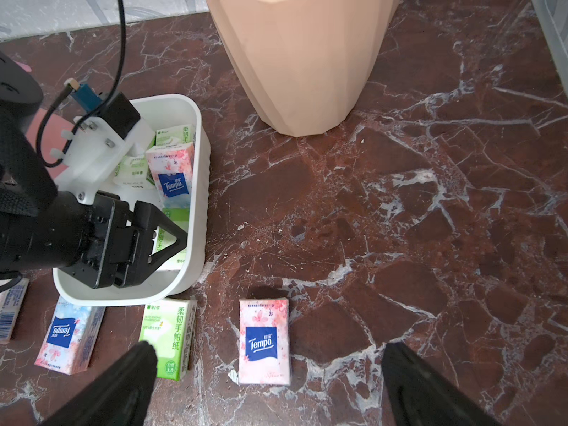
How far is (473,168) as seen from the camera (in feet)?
1.01

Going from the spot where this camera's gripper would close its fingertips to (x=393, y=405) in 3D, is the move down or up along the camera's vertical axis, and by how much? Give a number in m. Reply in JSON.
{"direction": "down", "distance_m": 0.019}

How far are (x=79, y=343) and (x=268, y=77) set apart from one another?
34.7 centimetres

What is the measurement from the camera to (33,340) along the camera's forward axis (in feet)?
0.95

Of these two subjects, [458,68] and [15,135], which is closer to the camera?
[15,135]

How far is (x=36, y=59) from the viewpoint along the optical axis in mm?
463

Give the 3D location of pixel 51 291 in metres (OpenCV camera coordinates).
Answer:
(-0.324, 0.101, 0.310)

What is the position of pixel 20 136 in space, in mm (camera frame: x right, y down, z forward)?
(-134, -36, 112)

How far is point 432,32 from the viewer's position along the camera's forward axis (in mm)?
377

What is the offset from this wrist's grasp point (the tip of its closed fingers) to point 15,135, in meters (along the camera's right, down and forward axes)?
(-0.127, -0.087, 0.015)

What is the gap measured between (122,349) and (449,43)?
1.943 ft

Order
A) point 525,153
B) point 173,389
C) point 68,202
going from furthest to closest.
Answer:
1. point 525,153
2. point 173,389
3. point 68,202

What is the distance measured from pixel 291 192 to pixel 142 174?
202mm

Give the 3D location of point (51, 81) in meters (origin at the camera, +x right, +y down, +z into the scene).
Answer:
(-0.455, -0.240, 0.438)

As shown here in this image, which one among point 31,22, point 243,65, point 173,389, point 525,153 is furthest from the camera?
point 31,22

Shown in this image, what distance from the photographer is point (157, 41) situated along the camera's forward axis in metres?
0.44

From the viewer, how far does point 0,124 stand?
10.1cm

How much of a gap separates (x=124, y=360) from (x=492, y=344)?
0.32 metres

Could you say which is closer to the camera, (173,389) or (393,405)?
(393,405)

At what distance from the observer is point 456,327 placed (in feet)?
0.85

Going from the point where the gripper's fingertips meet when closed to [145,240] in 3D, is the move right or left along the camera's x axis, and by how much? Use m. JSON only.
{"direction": "left", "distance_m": 0.115}

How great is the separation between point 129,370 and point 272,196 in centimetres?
25.9

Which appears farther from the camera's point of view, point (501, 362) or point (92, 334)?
point (92, 334)

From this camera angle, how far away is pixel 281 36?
0.623ft

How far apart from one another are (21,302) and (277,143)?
40.8 cm

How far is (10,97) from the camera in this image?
0.333ft

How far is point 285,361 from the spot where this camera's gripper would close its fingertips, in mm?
167
